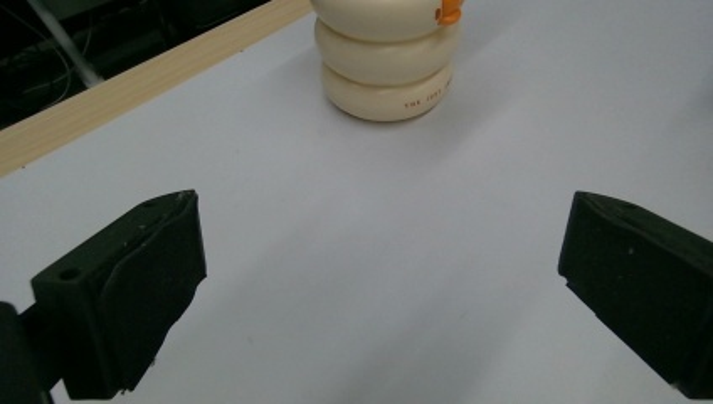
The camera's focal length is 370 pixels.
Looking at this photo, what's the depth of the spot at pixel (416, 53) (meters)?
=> 0.228 meters
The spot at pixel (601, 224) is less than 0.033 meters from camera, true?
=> no
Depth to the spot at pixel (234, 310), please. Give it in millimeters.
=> 197 millimeters
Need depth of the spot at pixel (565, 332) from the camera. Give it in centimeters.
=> 18.2 centimeters
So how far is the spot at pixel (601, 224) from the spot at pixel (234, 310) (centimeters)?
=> 17.6 centimeters
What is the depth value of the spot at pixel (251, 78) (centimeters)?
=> 32.1 centimeters
